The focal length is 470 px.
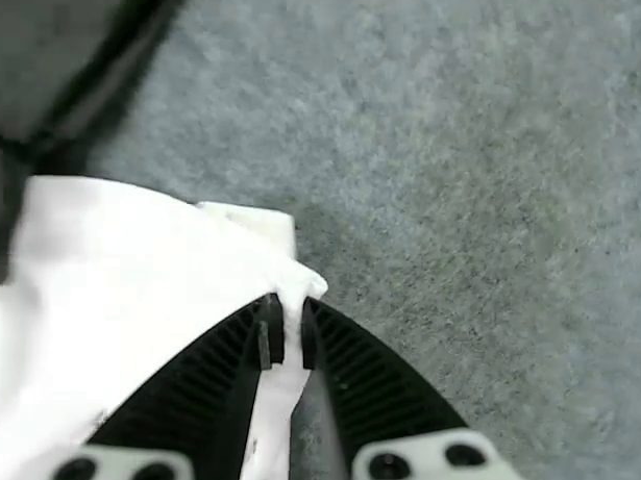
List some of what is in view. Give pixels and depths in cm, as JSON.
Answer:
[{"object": "white shirt", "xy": [121, 279], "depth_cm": 14.1}]

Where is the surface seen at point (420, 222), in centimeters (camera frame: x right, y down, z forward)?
(3.6, -0.6, 17.3)

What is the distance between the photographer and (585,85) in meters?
0.187

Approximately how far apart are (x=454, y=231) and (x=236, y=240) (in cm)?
8.2

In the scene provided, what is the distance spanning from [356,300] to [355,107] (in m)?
0.068

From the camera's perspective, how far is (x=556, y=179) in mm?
185

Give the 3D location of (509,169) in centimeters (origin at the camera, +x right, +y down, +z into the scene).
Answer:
(7.1, -2.7, 18.1)

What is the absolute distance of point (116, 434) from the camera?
0.079 metres

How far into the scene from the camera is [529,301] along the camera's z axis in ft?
0.600

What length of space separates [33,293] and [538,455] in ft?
0.628

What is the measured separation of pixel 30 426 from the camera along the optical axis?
13.8cm

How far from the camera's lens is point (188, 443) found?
79 mm

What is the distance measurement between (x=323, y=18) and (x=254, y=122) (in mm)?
43

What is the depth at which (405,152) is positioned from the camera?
173 mm

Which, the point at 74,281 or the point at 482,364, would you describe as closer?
the point at 74,281

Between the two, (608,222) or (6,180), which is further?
(608,222)

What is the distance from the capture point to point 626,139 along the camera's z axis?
0.628 ft
